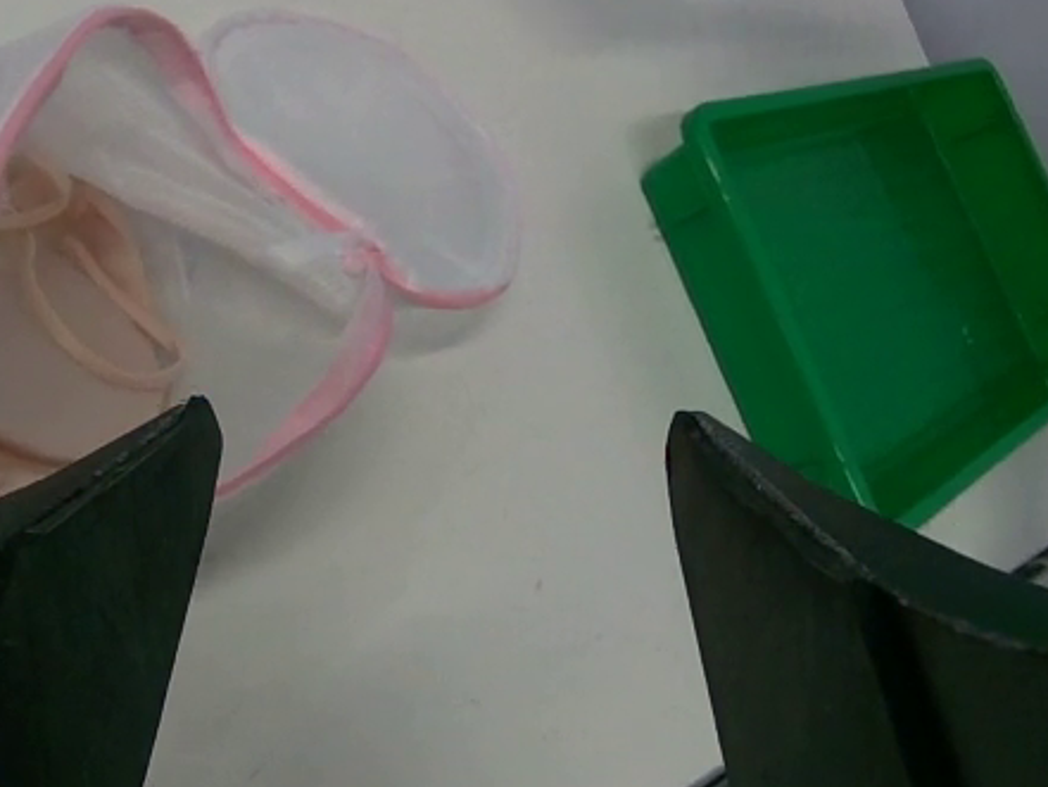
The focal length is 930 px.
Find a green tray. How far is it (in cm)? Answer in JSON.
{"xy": [899, 298], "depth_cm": 64.4}
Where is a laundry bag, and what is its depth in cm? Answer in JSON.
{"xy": [34, 255], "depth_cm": 30.1}
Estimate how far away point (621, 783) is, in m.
0.411
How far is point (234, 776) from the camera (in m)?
0.329
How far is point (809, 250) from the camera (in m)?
0.603
